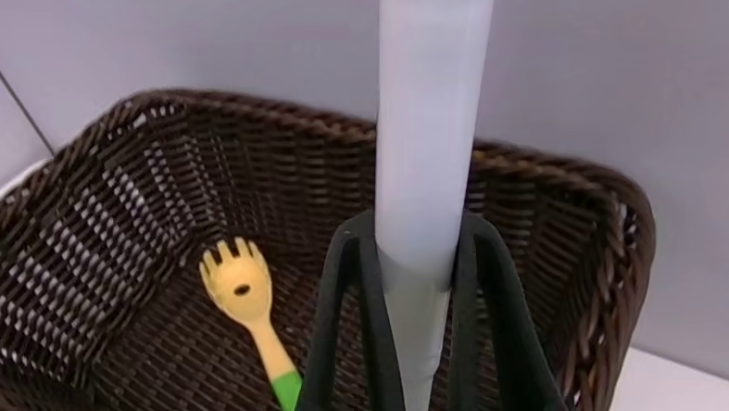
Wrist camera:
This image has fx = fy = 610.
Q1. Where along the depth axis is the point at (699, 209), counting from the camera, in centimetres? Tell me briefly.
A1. Close to 23.0 cm.

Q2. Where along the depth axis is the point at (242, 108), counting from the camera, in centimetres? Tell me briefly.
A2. Close to 31.2 cm.

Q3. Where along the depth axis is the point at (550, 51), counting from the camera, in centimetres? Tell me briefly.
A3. Close to 22.7 cm.

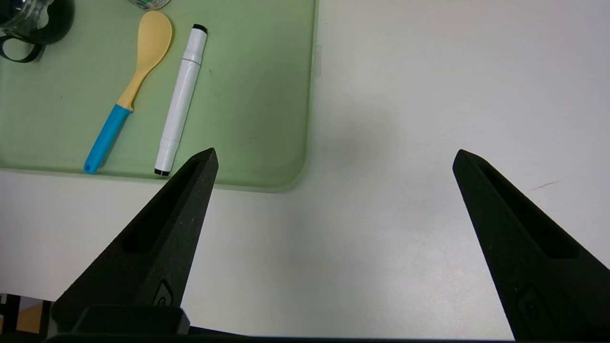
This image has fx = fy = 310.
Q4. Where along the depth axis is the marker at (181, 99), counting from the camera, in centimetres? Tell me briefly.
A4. Close to 30.7 cm.

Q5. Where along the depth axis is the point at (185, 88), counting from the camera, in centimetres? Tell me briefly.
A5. Close to 30.8 cm.

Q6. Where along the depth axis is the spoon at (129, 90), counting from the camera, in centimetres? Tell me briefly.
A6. Close to 32.3 cm.

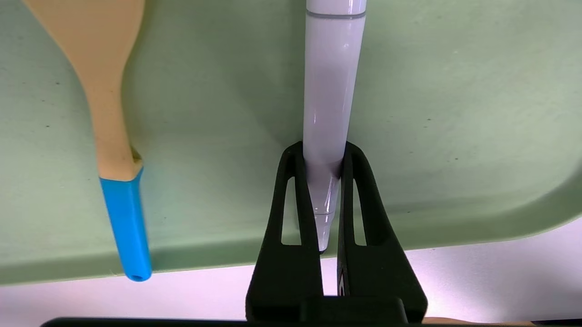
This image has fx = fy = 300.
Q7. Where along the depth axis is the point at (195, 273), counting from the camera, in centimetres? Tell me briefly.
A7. Close to 20.0 cm.

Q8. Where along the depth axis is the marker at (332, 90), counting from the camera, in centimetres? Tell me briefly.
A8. Close to 9.8 cm.

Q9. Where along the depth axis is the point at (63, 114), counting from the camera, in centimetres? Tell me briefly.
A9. Close to 11.5 cm.

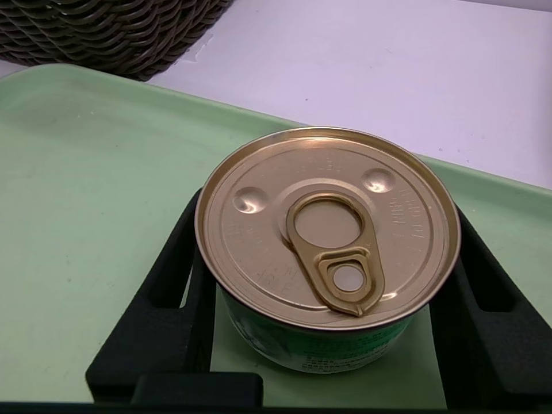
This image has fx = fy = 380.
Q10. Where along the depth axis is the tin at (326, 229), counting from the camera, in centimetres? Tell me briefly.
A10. Close to 9.9 cm.

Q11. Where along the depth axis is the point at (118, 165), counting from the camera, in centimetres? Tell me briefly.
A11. Close to 17.1 cm.

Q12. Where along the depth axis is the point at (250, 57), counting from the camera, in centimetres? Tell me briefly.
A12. Close to 22.0 cm.

